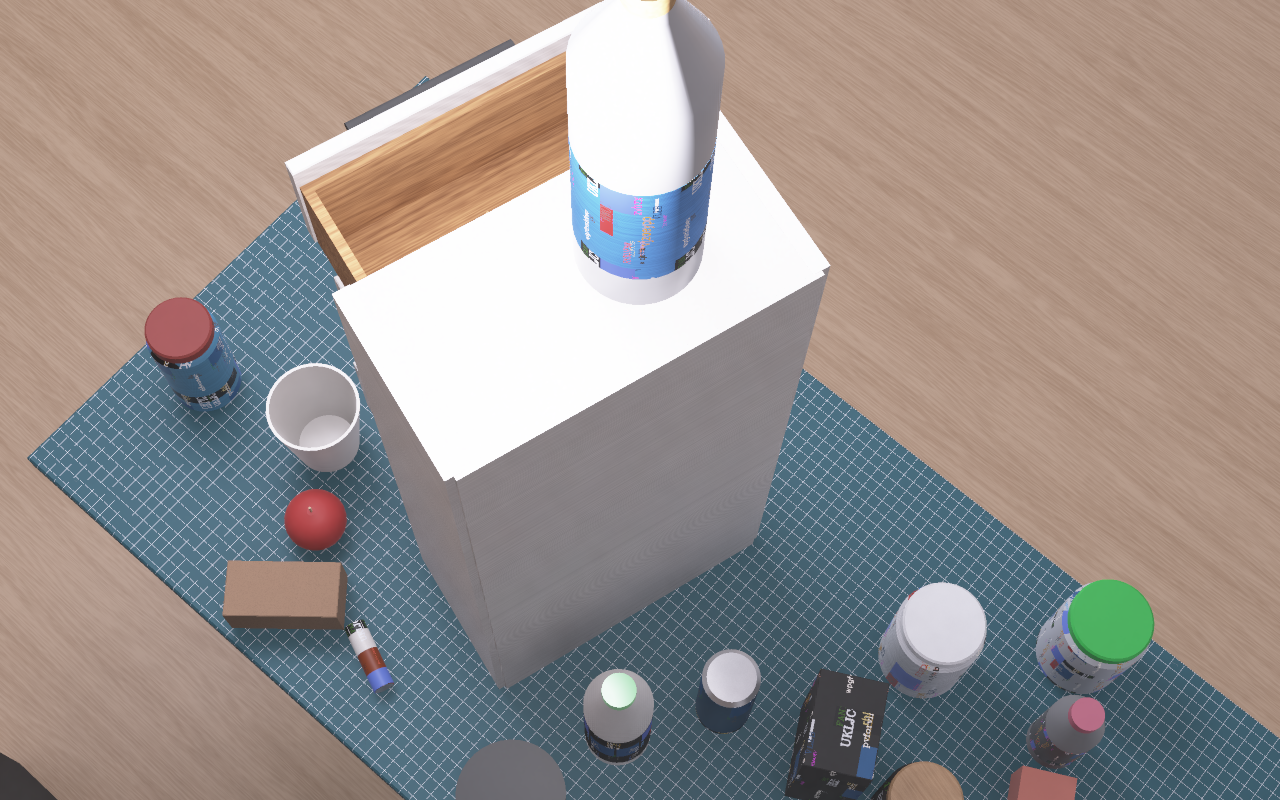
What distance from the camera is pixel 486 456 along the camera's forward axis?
1.15 metres

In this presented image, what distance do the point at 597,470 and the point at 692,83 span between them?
399 millimetres

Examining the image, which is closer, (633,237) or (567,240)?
(633,237)

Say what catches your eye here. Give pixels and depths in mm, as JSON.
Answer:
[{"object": "battery", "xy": [369, 656], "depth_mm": 1719}, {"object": "jar", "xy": [932, 640], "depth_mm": 1615}]

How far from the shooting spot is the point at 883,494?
5.935ft

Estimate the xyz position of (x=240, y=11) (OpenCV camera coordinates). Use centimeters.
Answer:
(-61.4, -59.7, 276.0)

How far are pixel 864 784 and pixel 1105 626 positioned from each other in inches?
10.60

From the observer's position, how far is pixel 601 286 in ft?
3.87

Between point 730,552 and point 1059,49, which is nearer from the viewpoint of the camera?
point 730,552

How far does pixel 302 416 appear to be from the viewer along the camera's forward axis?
5.919ft

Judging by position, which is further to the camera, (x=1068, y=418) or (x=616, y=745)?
(x=1068, y=418)

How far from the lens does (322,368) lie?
1741mm

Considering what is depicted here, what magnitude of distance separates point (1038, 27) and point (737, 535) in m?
1.37

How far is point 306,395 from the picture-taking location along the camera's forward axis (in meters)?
1.78

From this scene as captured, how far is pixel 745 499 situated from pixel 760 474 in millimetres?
54

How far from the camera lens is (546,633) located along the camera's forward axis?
162.8cm

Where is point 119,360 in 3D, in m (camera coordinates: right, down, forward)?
(-0.739, -0.056, 2.548)

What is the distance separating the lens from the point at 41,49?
272.9 centimetres
